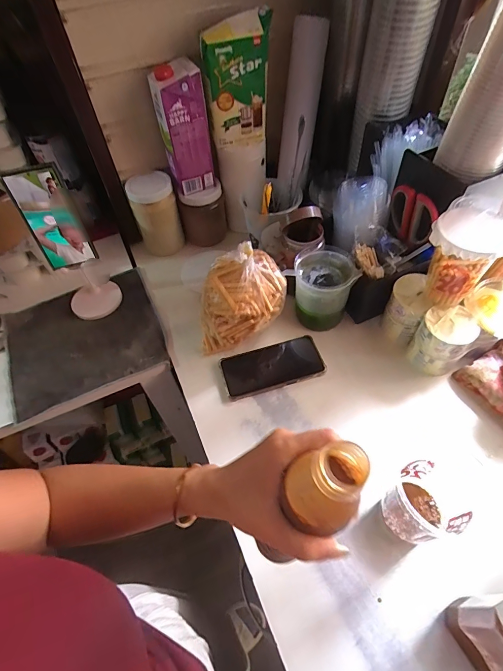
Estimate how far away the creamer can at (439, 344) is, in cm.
57.6
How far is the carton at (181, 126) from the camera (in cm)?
66.1
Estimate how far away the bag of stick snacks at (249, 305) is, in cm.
60.0
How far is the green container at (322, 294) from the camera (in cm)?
63.3
